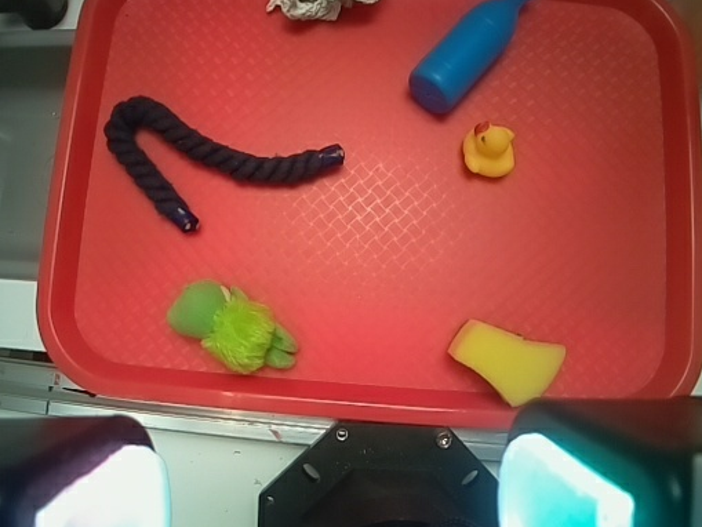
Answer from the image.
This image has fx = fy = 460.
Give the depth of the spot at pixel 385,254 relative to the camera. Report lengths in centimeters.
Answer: Approximately 28.8 cm
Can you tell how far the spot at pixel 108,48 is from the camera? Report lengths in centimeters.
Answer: Approximately 29.8 cm
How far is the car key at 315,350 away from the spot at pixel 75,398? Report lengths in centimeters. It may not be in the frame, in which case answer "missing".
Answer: missing
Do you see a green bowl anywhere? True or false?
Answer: False
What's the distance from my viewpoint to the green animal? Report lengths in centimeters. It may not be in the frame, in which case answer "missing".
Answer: Approximately 25.0 cm
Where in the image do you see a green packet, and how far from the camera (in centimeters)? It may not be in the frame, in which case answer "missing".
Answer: missing
